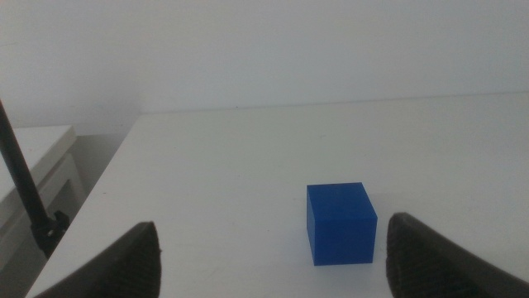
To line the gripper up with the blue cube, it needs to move 2.2 in to the right.
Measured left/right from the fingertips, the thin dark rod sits 10.4 in to the left.
